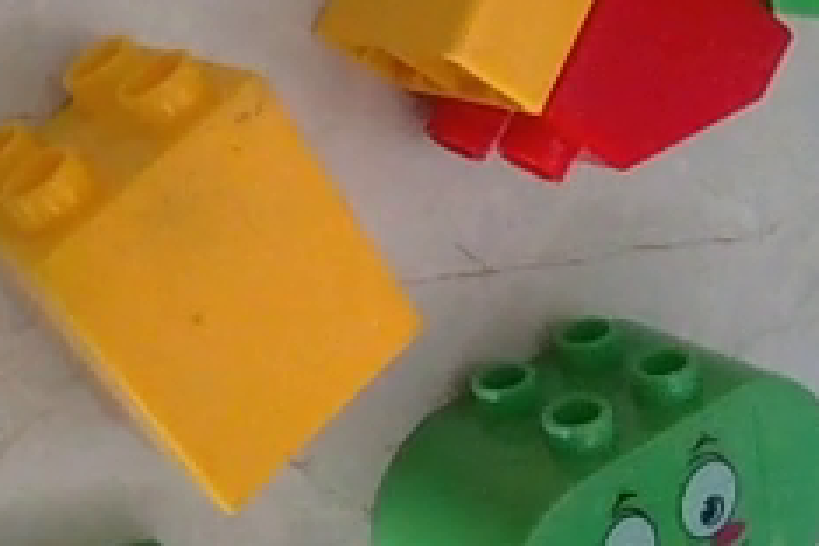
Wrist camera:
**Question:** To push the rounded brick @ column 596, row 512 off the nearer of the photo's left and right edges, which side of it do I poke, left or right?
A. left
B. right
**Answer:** A

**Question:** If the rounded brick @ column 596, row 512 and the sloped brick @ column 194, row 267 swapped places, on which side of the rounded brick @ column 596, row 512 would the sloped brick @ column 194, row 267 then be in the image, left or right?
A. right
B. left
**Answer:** A

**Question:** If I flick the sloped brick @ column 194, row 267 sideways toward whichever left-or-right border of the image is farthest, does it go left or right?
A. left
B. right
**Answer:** B

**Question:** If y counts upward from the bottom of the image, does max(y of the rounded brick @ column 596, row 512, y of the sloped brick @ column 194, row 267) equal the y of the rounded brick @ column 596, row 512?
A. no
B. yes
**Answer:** A

